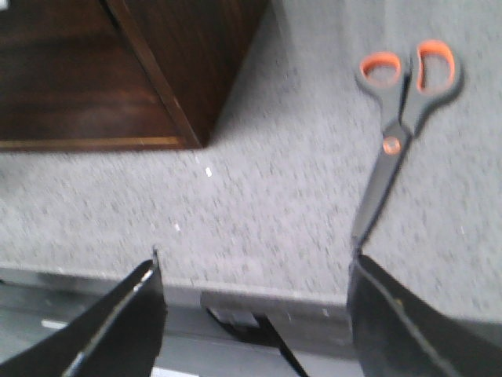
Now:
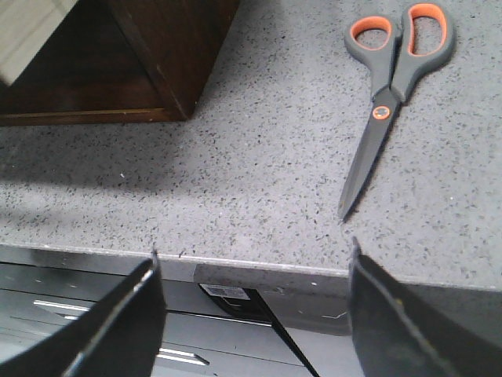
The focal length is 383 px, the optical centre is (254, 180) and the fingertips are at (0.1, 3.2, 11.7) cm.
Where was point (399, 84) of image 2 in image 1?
[409, 118]
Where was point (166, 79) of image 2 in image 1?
[181, 108]
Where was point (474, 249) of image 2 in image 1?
[486, 281]
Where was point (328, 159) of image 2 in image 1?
[339, 190]
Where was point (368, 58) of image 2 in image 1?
[377, 93]
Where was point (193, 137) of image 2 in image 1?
[207, 165]
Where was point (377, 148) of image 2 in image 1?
[387, 179]
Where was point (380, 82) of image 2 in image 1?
[390, 116]
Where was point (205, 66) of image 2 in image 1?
[219, 98]
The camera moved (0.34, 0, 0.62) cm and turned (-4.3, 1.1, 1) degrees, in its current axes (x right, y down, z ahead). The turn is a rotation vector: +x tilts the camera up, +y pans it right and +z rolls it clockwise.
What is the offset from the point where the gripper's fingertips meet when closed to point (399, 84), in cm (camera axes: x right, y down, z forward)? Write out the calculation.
Same point in image 1: (409, 118)
Lens distortion: small
With the camera's turn undone = (409, 118) rotated by (4.3, -1.1, -1) degrees = (401, 86)
Shift in x = 401 - 399 = 2 px, too small to triangulate
Estimated depth ≈ 26.0 cm
Right of the camera = (x - centre x) × depth / focal length = (399 - 254) × 26.0 / 383 = 9.8 cm
Down from the camera = (y - centre y) × depth / focal length = (84 - 180) × 26.0 / 383 = -6.5 cm
From the fingertips = (right, down, depth) - fingertips = (9.8, -6.5, 26.0) - (0.1, 3.2, 11.7) = (9.7, -9.7, 14.3) cm
Would the fingertips close on that exact spot? no
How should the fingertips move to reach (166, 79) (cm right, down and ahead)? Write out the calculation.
Same point in image 1: (181, 108)
Lens distortion: small
With the camera's turn undone = (181, 108) rotated by (4.3, -1.1, -1) degrees = (171, 79)
Shift in x = 171 - 166 = 5 px, too small to triangulate
Estimated depth ≈ 28.0 cm
Right of the camera ≈ -6.3 cm
Down from the camera ≈ -7.3 cm
From the fingertips = (right, down, depth) - fingertips = (-6.3, -7.3, 28.0) - (0.1, 3.2, 11.7) = (-6.4, -10.5, 16.3) cm
Would the fingertips close on that exact spot? no
